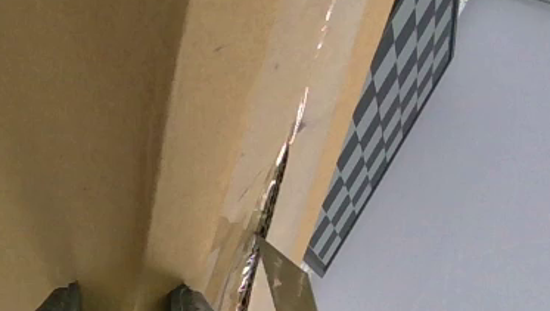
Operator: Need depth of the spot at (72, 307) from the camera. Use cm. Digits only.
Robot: 11.9
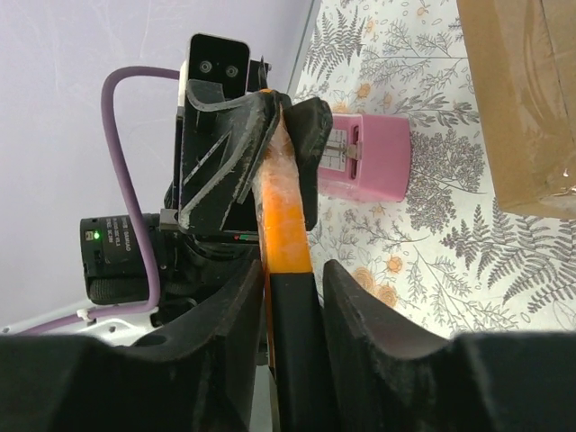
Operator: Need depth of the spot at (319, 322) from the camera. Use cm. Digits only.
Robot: 11.8
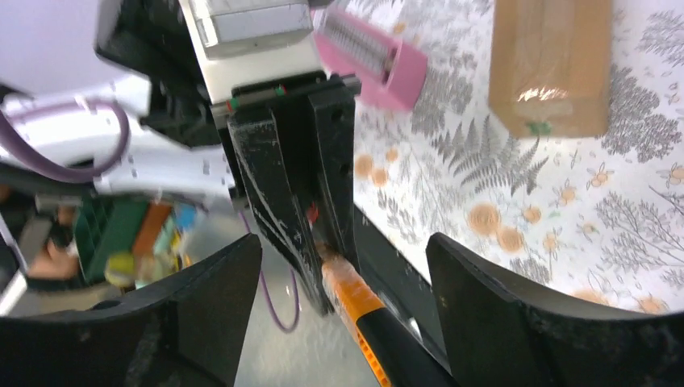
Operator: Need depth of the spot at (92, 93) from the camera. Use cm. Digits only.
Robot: 31.5
